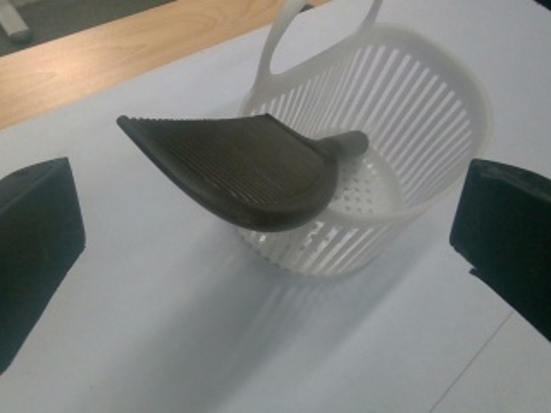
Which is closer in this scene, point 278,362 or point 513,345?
point 278,362

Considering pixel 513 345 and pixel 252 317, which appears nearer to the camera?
pixel 252 317

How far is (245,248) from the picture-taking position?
0.765 ft

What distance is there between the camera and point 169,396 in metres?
0.18

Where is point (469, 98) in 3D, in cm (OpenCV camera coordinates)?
(10.3, -5.7, 20.8)

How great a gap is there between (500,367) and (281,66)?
267mm

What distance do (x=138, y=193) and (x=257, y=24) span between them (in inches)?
9.40

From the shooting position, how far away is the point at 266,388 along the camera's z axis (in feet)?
0.64

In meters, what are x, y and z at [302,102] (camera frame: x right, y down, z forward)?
(0.015, -0.059, 0.215)

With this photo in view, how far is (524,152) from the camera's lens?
0.33 meters

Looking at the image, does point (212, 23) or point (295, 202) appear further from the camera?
point (212, 23)

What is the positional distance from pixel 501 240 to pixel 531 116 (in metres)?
0.34

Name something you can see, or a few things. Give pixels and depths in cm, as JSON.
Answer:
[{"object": "white slotted basket", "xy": [412, 110], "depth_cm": 24.2}, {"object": "dark ribbed spatula", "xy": [240, 169], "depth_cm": 11.0}, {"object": "white table", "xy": [162, 343], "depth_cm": 19.6}]

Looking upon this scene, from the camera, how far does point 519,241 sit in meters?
0.08

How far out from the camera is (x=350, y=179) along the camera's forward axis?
0.27 metres

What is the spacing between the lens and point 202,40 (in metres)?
0.35

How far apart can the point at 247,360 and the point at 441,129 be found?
17.1 centimetres

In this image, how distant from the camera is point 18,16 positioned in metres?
1.21
